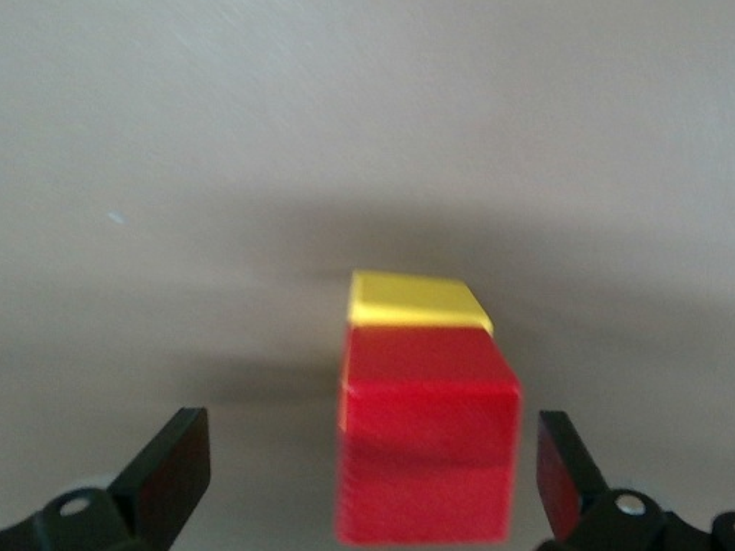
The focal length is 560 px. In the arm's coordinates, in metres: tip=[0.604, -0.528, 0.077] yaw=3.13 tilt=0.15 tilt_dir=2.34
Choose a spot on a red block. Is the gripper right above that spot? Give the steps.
Red block: pixel (429, 410)
Going straight down, the gripper lands at: (375, 422)
Gap right in the image ≈ 0.015 m
Gap up in the image ≈ 0.011 m
Image right, in the arm's axes = (cos(yaw), sin(yaw)) = (cos(3.13), sin(3.13)) = (-1.000, 0.012)
Image up, in the arm's axes = (-sin(yaw), cos(yaw)) = (-0.012, -1.000)
Move = gap right · image right + gap up · image up = 0.015 · (-1.000, 0.012) + 0.011 · (-0.012, -1.000) = (-0.015, -0.011) m
Target = tip + move = (0.604, -0.528) + (-0.015, -0.011) = (0.589, -0.539) m
Distance to move = √((-0.015)² + (-0.011)²) = 0.019 m
Lined up (within 0.02 m)? 0.019 < 0.02, so yes
